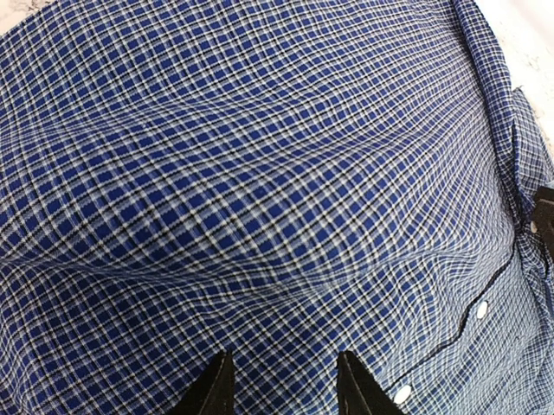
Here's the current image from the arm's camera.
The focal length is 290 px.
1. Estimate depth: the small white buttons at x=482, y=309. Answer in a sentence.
In this image, the depth of the small white buttons at x=482, y=309 is roughly 16.1 cm.
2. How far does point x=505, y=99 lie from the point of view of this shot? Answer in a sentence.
From where the picture was taken, point x=505, y=99 is about 17.1 cm away.
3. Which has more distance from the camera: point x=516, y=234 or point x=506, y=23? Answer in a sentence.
In this photo, of point x=506, y=23 and point x=516, y=234, the more distant one is point x=506, y=23.
